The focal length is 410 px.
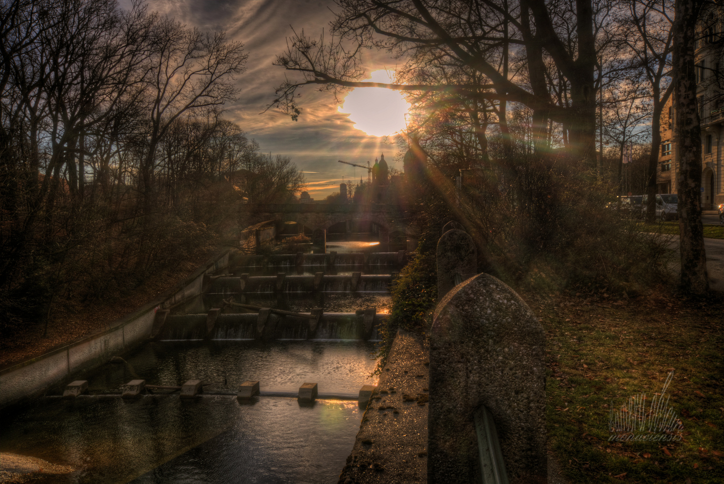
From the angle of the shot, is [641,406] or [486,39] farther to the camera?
[486,39]

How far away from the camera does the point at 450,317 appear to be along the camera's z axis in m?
1.63

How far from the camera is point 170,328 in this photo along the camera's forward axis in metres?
16.2

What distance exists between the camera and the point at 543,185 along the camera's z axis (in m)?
8.91

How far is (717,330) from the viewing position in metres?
5.62

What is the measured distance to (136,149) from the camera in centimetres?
2062

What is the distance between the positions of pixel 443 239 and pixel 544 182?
13.9 ft

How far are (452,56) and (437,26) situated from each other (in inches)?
97.3

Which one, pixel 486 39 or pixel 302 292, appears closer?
pixel 486 39

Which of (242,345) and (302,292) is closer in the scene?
(242,345)

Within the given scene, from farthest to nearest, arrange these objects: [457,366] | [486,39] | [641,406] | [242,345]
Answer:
1. [242,345]
2. [486,39]
3. [641,406]
4. [457,366]

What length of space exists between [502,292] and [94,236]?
13.8 meters

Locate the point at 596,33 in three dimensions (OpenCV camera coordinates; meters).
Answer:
(9.99, -8.86, 17.25)

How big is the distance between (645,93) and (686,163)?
14961 millimetres

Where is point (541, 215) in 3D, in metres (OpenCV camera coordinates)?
(4.02, -0.59, 9.05)

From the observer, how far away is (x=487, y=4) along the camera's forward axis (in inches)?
424

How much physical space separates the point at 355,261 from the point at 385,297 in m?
7.90

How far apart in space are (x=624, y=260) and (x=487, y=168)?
4589 millimetres

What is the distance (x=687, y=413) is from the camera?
3.61m

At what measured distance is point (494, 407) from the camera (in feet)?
5.55

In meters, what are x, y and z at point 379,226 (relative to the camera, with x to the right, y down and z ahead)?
(1.91, -1.72, 43.75)

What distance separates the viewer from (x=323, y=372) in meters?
12.0

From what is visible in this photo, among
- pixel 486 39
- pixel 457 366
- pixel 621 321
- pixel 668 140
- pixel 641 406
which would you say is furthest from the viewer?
pixel 668 140
